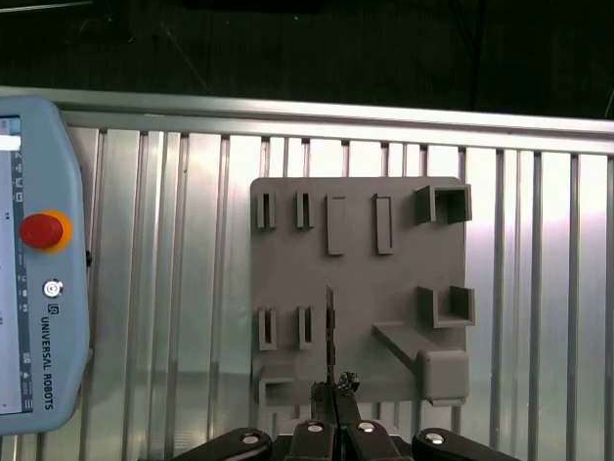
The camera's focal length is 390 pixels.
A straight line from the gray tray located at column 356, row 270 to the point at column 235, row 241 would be 0.120 m long.
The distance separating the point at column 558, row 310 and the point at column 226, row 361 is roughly 0.335 m.
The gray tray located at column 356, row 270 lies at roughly 0.372 m from the camera.
